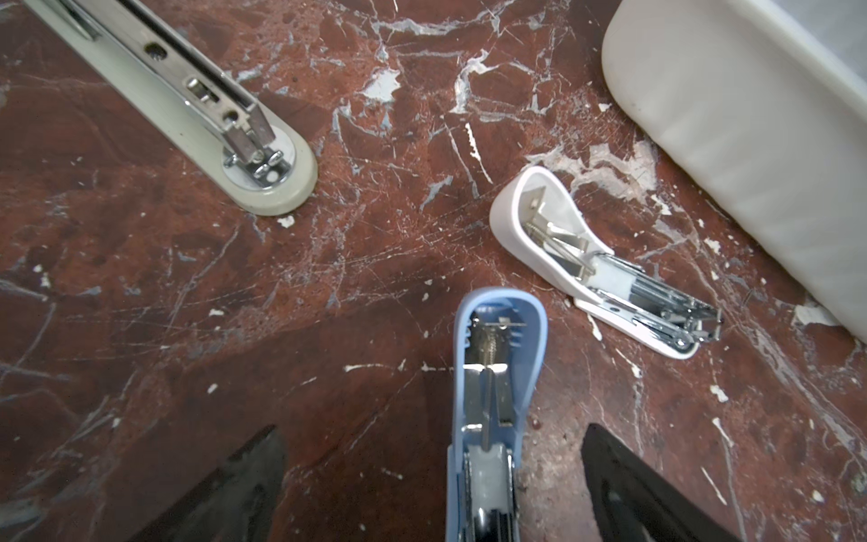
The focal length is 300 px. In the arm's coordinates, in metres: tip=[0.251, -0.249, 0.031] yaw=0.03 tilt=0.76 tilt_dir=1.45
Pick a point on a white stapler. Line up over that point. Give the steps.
White stapler: at (596, 272)
Going straight down, the gripper lands at: (420, 429)
Error right in the picture ≈ 0.070 m
Error up in the picture ≈ 0.055 m
Picture right, in the arm's axes = (cos(yaw), sin(yaw)) = (cos(0.03), sin(0.03)) = (1.000, 0.030)
Picture up, in the arm's axes = (-sin(yaw), cos(yaw)) = (-0.030, 1.000)
Move = error right · picture right + error up · picture up = 0.070 · (1.000, 0.030) + 0.055 · (-0.030, 1.000) = (0.068, 0.057) m
New position = tip + move = (0.251, -0.249) + (0.068, 0.057) = (0.319, -0.192) m
Length of the move = √(0.068² + 0.057²) = 0.089 m
Lined up before the move (within 0.02 m)? 0.089 ≥ 0.02, so no
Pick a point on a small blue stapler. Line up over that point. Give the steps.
Small blue stapler: at (497, 375)
Going straight down, the gripper lands at: (420, 429)
Error right in the picture ≈ 0.023 m
Error up in the picture ≈ 0.018 m
Picture right, in the arm's axes = (cos(yaw), sin(yaw)) = (cos(0.03), sin(0.03)) = (1.000, 0.030)
Picture up, in the arm's axes = (-sin(yaw), cos(yaw)) = (-0.030, 1.000)
Move = error right · picture right + error up · picture up = 0.023 · (1.000, 0.030) + 0.018 · (-0.030, 1.000) = (0.022, 0.019) m
New position = tip + move = (0.251, -0.249) + (0.022, 0.019) = (0.273, -0.230) m
Length of the move = √(0.022² + 0.019²) = 0.029 m
Lined up before the move (within 0.02 m)? 0.029 ≥ 0.02, so no
